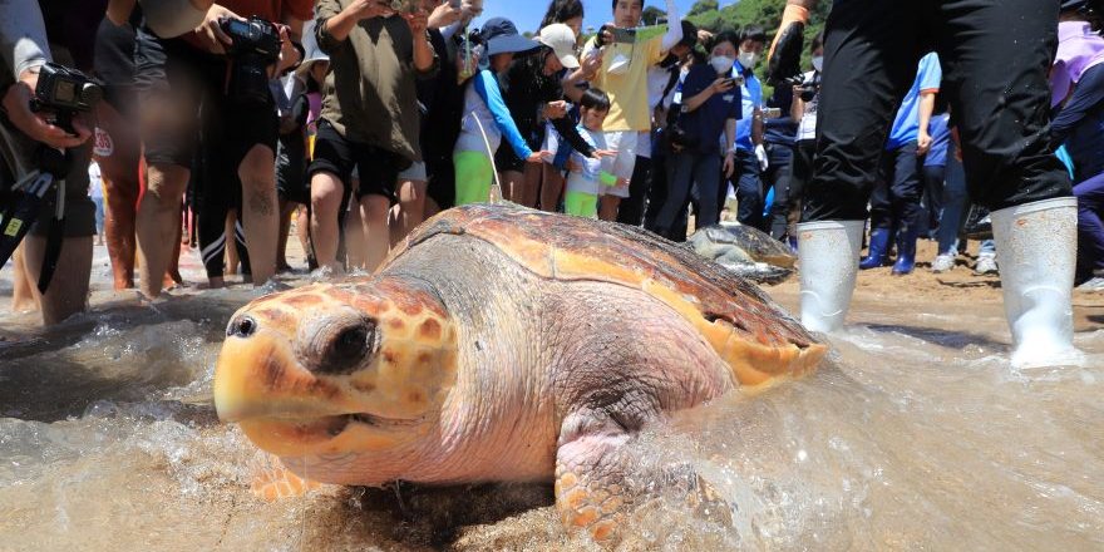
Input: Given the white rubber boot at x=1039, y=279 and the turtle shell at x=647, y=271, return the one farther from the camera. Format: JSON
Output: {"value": "white rubber boot"}
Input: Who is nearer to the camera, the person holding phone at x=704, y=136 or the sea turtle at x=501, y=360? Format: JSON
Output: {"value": "sea turtle"}
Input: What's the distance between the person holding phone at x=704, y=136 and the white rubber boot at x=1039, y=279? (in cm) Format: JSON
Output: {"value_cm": 276}
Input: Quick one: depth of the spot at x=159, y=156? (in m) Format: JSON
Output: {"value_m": 2.27}
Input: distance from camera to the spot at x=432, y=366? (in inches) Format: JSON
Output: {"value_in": 40}
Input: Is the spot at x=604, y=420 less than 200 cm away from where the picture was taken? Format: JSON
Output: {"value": true}
